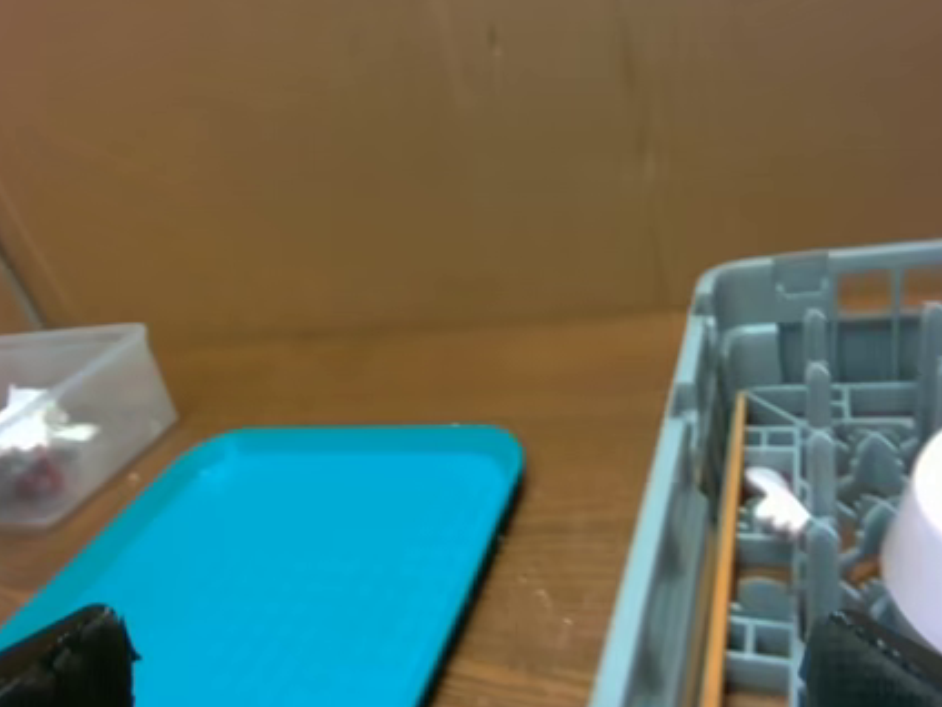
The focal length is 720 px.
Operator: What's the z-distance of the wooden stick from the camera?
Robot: 35 cm.
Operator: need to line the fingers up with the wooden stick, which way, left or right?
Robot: Right.
